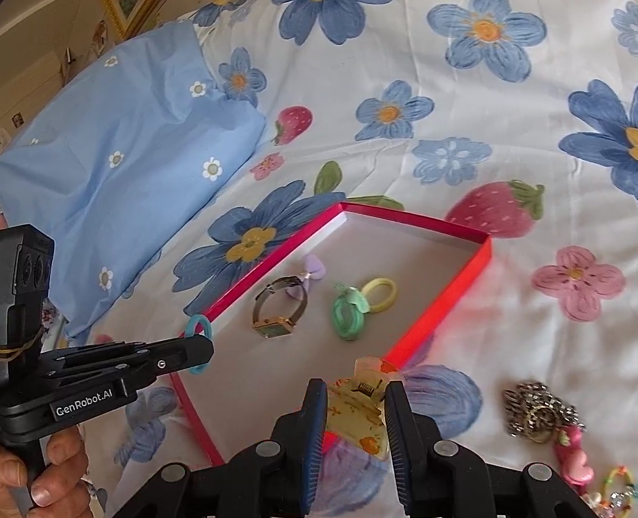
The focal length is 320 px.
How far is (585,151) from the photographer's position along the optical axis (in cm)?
29.5

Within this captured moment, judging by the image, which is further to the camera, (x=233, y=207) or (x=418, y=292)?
(x=233, y=207)

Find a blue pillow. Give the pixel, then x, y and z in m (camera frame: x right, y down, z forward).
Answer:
(114, 134), at (-0.534, -0.344, 0.656)

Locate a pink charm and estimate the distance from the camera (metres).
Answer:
(571, 456), 0.105 metres

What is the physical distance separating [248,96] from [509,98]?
0.588m

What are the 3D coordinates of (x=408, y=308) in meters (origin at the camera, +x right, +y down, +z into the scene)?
(0.076, 0.041, 0.260)

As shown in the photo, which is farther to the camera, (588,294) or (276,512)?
(588,294)

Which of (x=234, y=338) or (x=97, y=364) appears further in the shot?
(x=234, y=338)

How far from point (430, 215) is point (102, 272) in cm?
60.2

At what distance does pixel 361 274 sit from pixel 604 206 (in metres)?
0.279

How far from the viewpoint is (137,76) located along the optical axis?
0.673m

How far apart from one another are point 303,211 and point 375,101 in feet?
0.846

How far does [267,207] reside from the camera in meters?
0.520

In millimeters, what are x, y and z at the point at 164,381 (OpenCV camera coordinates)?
(-170, 124, 294)

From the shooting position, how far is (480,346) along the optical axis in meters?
0.200

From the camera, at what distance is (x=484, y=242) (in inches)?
9.51

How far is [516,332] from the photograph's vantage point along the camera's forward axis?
0.195m

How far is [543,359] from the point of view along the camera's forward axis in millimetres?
168

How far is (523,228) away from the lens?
26.8cm

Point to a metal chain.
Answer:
(538, 409)
